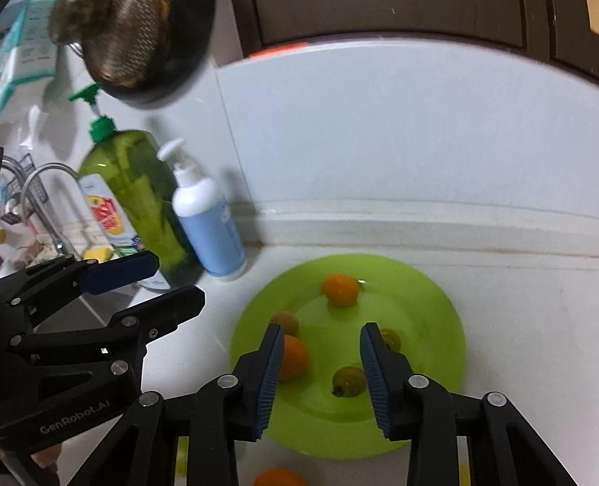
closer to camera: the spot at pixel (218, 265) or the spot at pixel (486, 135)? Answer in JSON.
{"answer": "spot at pixel (486, 135)"}
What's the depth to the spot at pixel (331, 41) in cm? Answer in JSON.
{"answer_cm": 23.2}
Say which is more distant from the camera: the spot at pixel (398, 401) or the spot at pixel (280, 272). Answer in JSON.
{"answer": "spot at pixel (280, 272)"}
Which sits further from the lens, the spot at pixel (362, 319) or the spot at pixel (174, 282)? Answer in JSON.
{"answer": "spot at pixel (174, 282)"}
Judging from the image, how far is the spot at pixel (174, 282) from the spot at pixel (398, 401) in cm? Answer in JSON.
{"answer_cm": 32.4}
